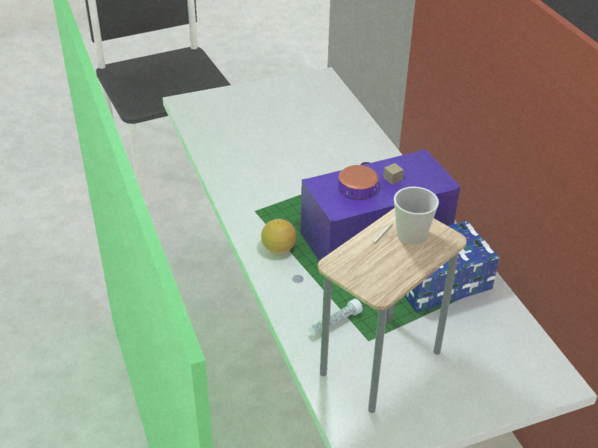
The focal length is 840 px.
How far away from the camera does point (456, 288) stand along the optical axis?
177.0 cm

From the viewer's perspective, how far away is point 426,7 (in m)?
2.47

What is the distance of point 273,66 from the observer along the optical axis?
4220 millimetres

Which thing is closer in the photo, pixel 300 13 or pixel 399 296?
pixel 399 296

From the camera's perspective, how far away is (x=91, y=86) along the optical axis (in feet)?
5.45

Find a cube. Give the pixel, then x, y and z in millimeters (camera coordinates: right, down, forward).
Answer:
(393, 173), at (205, -109, 1829)

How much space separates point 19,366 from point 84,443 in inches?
15.60

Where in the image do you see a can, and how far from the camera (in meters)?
[358,181], 1.797 meters

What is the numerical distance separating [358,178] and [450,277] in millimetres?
362

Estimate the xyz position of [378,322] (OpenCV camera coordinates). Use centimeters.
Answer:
(13.3, 16.5, 141.4)

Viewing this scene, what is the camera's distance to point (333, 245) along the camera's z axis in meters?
1.79

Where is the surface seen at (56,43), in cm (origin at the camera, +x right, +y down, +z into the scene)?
(-125.6, -93.5, 437.4)

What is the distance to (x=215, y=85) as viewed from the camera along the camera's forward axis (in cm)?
318.9

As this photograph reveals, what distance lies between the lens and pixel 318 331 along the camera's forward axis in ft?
5.59

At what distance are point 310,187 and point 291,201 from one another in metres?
0.22

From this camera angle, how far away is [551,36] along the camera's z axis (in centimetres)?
194.0

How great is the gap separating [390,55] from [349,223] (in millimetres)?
1711

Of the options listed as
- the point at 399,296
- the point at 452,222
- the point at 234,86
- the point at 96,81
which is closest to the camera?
the point at 399,296

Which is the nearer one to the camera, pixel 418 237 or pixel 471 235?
pixel 418 237
